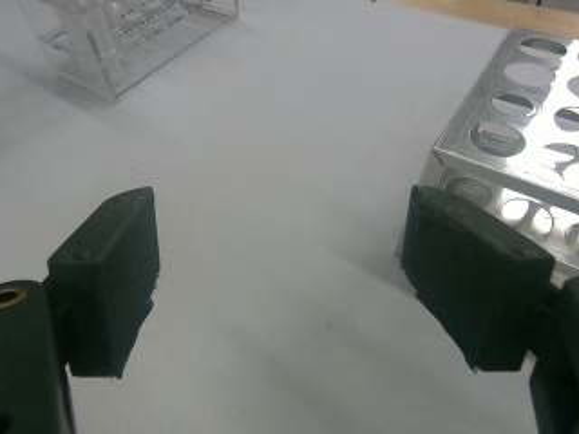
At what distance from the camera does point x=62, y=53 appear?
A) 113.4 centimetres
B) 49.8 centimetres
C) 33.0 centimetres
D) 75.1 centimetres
C
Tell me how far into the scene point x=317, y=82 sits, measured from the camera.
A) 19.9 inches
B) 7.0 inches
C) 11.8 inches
C
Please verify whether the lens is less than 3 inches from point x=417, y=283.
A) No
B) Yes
A
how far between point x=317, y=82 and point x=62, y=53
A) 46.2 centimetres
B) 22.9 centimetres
B
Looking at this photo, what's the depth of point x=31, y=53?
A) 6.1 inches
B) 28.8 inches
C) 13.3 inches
C
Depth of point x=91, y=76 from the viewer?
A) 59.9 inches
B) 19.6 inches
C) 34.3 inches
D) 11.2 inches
D
